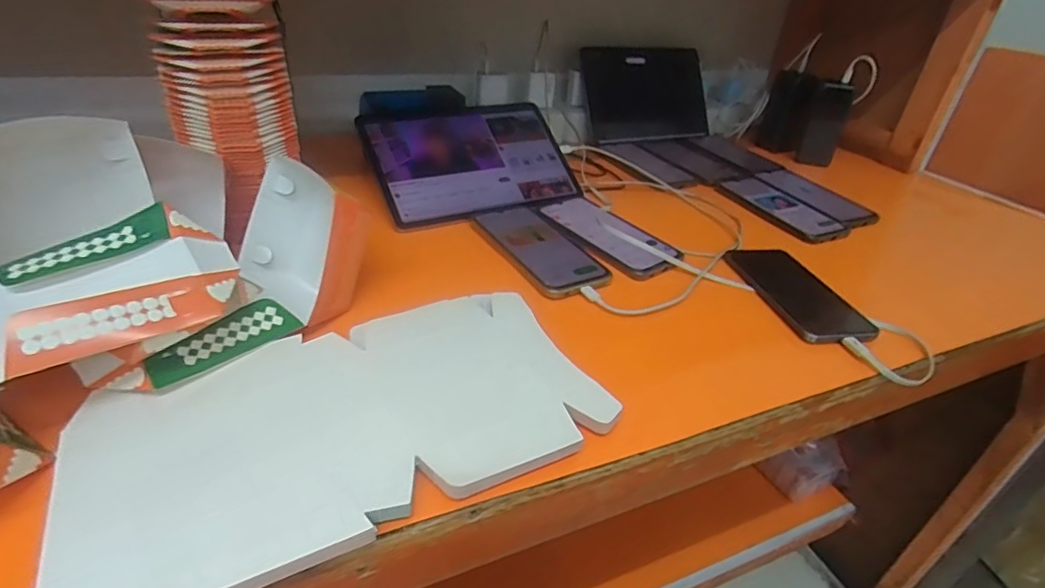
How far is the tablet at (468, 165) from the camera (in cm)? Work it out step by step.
Opposite edges: (375, 174), (556, 142)
True span across the view ≈ 22.8 cm
Apparent span = √((556 − 375)² + (174 − 142)²) = 184 px
Focal length ≈ 540 px
Depth = focal length × true span / apparent span = 540 × 22.8 / 184 = 66.9 cm
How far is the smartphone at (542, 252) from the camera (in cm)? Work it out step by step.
Opposite edges: (474, 217), (610, 279)
True span across the view ≈ 16.1 cm
Apparent span = √((610 − 474)² + (279 − 217)²) = 149 px
Depth = focal length × true span / apparent span = 540 × 16.1 / 149 = 58.3 cm
